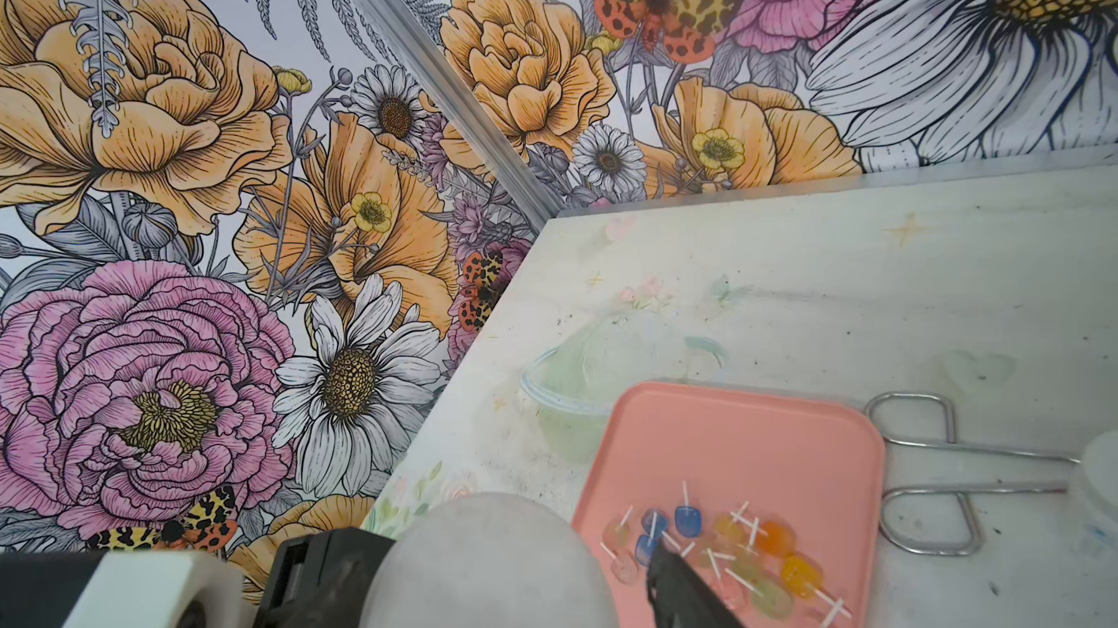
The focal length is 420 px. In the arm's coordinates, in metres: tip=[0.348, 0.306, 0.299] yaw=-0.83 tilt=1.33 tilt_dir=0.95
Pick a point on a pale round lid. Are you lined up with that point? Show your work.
Pale round lid: at (491, 599)
Where the gripper would land if lowered vertically: (514, 570)
Offset right in the image ≈ 0.007 m, ignoring height (the point only appears left of the landing spot because of the viewpoint)
Offset up in the image ≈ -0.009 m
Image right, in the arm's axes = (cos(yaw), sin(yaw)) = (cos(-0.83), sin(-0.83)) = (0.675, -0.738)
Image up, in the arm's axes = (-sin(yaw), cos(yaw)) = (0.738, 0.675)
Move = offset right × image right + offset up × image up = 0.007 × (0.675, -0.738) + (-0.009) × (0.738, 0.675) = (-0.002, -0.011) m
Goal = tip + move = (0.348, 0.306) + (-0.002, -0.011) = (0.346, 0.295) m
Length of the move = √((-0.002)² + (-0.011)²) = 0.011 m
Lined up (within 0.02 m)? 0.011 < 0.02, so yes
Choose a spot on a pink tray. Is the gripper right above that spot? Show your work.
Pink tray: at (789, 454)
Where the gripper would land if lowered vertically: (514, 570)
Offset right in the image ≈ 0.045 m
Offset up in the image ≈ 0.141 m
Image right, in the arm's axes = (cos(yaw), sin(yaw)) = (cos(-0.83), sin(-0.83)) = (0.675, -0.738)
Image up, in the arm's axes = (-sin(yaw), cos(yaw)) = (0.738, 0.675)
Move = offset right × image right + offset up × image up = 0.045 × (0.675, -0.738) + 0.141 × (0.738, 0.675) = (0.134, 0.062) m
Goal = tip + move = (0.348, 0.306) + (0.134, 0.062) = (0.482, 0.368) m
Length of the move = √(0.134² + 0.062²) = 0.148 m
Lined up (within 0.02 m)? 0.148 ≥ 0.02, so no
